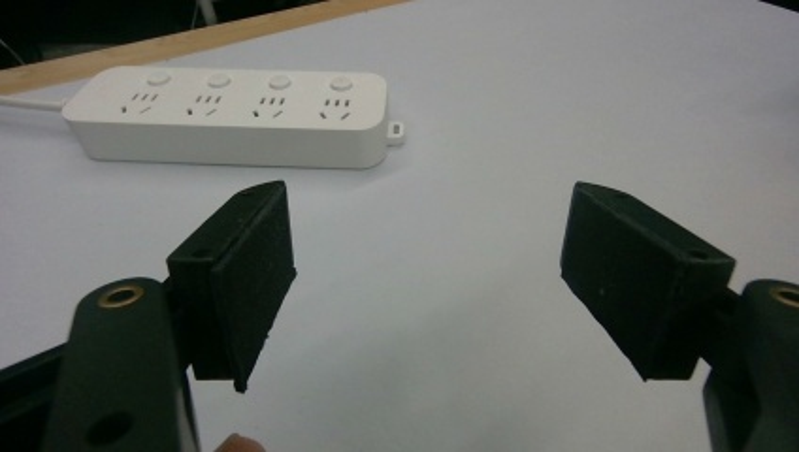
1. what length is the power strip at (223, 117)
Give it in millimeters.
201mm
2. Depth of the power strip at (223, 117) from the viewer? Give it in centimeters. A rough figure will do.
25cm
